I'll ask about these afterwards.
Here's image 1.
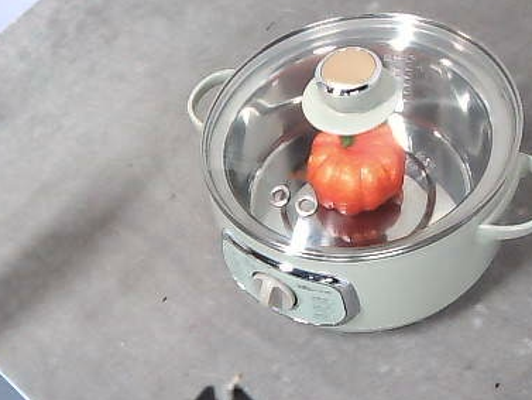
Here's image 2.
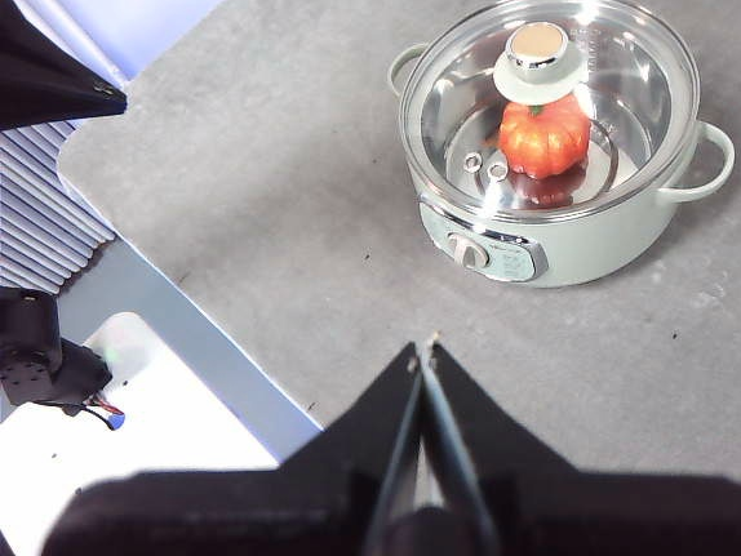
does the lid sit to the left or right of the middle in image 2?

right

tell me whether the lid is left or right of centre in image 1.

right

